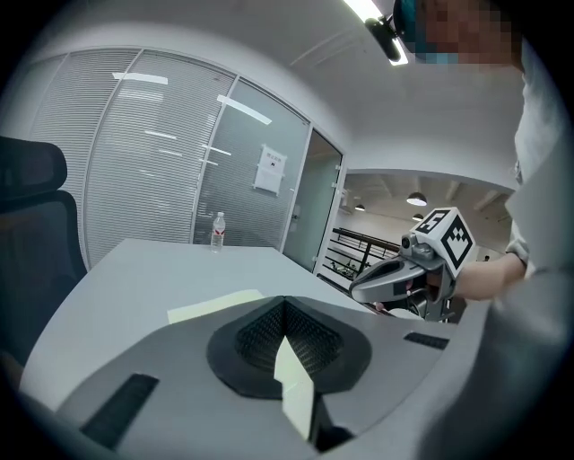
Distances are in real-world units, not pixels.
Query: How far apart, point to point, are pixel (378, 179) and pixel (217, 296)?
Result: 4.44 m
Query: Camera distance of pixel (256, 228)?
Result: 1.48 m
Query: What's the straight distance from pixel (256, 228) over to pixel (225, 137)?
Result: 0.98 m
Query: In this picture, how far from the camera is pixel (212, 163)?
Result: 1.05 m
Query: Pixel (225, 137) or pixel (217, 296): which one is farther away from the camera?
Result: pixel (225, 137)
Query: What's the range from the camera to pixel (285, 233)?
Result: 1.71 m
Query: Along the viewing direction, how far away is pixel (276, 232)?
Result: 1.66 m
